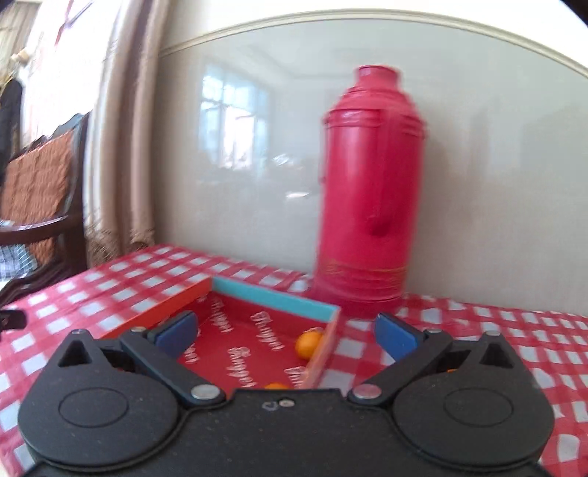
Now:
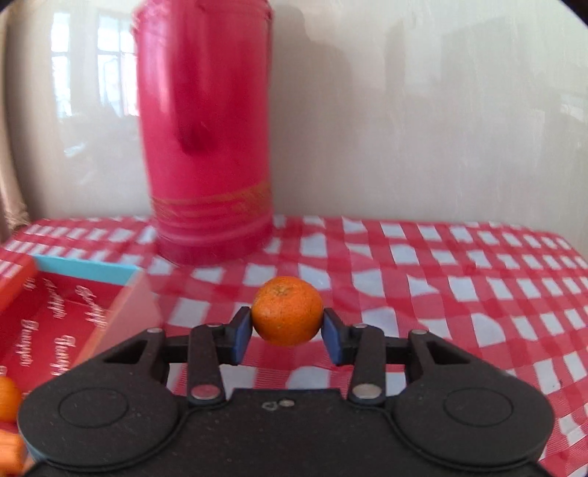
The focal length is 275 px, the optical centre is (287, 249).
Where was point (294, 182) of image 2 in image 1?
[416, 266]
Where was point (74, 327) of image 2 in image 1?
[244, 343]
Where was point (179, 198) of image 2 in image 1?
[349, 263]
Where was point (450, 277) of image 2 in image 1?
[522, 347]
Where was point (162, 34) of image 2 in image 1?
[363, 136]
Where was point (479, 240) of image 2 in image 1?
[543, 324]
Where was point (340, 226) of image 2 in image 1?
[446, 305]
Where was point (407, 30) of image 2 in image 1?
[510, 150]
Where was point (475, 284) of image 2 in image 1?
[538, 353]
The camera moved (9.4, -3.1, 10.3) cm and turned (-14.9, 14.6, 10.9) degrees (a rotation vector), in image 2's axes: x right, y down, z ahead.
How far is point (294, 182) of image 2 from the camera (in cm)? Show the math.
Match in image 1: (416, 266)
Lens distortion: too large to triangulate
Estimated depth ≈ 39.5 cm
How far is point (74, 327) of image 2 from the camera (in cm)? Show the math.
Match in image 1: (244, 343)
Lens distortion: too large to triangulate
Estimated depth ≈ 19.6 cm
